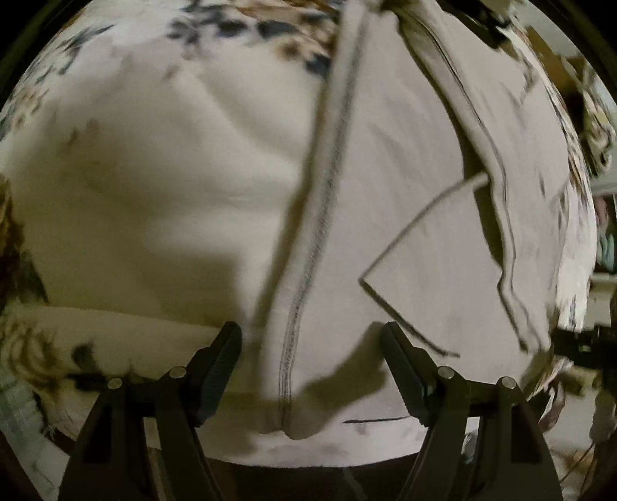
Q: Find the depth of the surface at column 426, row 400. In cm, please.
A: Approximately 6.6 cm
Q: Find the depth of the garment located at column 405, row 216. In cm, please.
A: Approximately 11.8 cm
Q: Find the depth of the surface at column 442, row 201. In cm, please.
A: Approximately 12.4 cm
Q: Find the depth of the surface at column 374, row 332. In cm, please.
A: Approximately 11.7 cm
